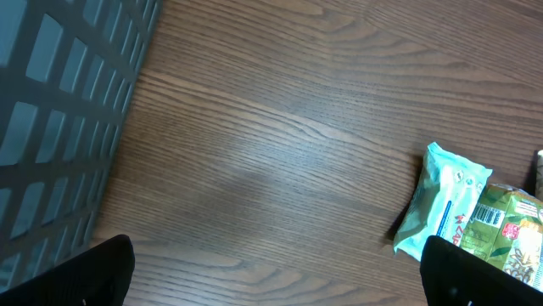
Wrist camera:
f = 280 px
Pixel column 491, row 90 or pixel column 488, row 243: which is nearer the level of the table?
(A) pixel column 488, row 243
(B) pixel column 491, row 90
(B) pixel column 491, row 90
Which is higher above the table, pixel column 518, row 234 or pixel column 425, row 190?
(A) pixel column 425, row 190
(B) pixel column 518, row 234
(B) pixel column 518, row 234
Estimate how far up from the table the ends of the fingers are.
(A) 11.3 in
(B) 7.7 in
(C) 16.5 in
(B) 7.7 in
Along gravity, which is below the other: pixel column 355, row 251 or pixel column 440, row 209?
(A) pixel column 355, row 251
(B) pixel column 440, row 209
(A) pixel column 355, row 251
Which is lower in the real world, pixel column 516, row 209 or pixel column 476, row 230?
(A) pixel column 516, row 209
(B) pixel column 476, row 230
(B) pixel column 476, row 230
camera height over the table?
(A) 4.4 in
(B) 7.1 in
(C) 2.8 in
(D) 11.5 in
(D) 11.5 in
